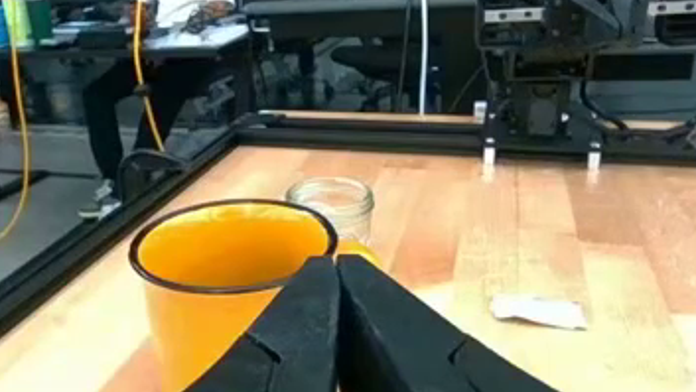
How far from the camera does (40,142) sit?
12.252ft

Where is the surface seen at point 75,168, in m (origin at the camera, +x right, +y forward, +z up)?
(-1.532, 3.420, 0.154)

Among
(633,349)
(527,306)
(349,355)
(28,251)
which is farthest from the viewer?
(28,251)

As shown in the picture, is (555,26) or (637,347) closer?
(637,347)

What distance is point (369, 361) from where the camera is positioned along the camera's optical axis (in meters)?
0.08

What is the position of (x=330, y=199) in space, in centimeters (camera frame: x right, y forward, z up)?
(-1.6, 53.3, -0.3)

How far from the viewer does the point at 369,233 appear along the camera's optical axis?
54.6 cm

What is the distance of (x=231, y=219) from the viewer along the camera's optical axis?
0.39 metres

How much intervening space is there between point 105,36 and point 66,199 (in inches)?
43.09

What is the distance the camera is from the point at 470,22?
41.47 inches

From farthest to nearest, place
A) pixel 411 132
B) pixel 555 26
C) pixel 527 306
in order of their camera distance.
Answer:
pixel 411 132 > pixel 555 26 > pixel 527 306

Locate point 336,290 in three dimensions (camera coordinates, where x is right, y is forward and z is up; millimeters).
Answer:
(-2, 90, -13)

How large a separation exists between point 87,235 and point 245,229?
22.8 cm

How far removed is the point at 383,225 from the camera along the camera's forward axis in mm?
596

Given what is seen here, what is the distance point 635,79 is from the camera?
110.2 cm

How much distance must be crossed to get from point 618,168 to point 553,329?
0.35 m

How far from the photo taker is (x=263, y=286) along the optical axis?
11.79 inches

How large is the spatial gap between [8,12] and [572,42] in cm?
228.5

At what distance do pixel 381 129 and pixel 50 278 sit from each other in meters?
0.49

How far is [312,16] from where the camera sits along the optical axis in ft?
3.84

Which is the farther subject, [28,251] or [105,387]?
[28,251]

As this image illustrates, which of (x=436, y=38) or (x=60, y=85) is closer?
(x=436, y=38)

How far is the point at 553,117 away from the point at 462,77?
37.6cm
